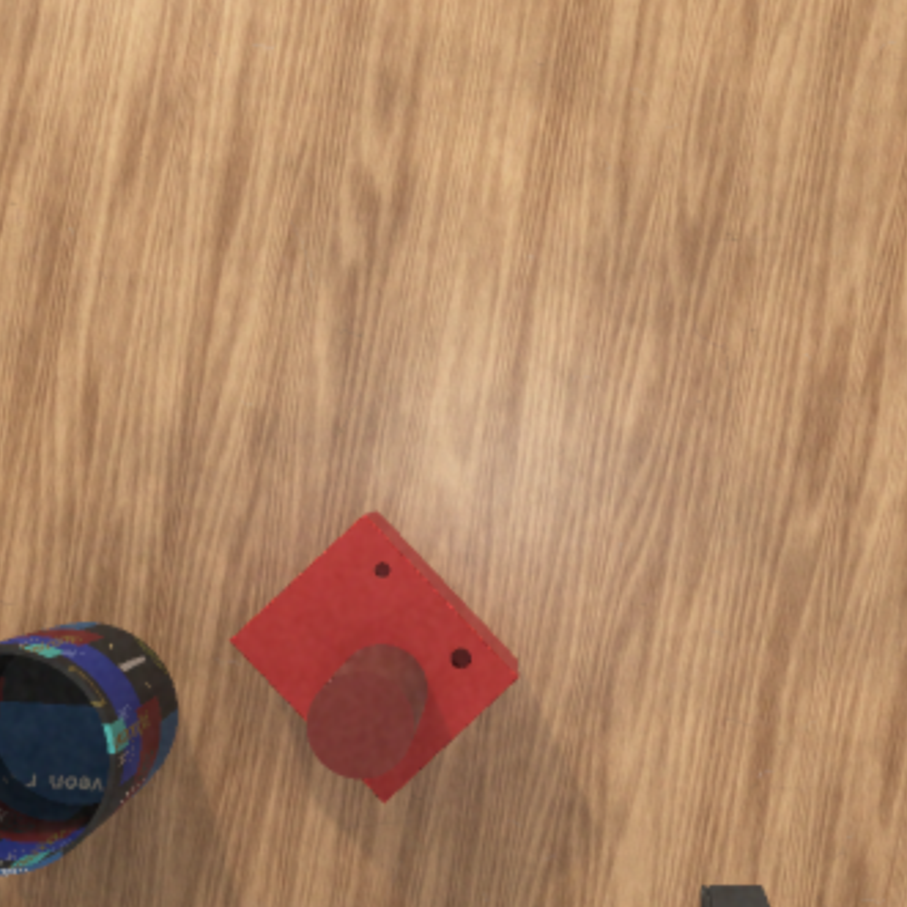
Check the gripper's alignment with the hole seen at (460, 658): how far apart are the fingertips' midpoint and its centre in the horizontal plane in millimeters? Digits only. 16
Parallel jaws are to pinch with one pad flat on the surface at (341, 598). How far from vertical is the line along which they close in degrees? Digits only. 0
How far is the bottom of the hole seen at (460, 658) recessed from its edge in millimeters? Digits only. 11
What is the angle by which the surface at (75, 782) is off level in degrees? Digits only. 0
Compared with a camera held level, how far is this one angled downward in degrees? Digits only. 87
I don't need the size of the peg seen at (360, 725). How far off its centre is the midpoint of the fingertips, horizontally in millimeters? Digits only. 18
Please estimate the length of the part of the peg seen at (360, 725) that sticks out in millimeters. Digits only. 60
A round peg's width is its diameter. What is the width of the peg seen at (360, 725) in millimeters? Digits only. 28
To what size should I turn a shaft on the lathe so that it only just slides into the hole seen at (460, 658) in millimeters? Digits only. 6
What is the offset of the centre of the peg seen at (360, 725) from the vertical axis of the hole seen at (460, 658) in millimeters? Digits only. 26
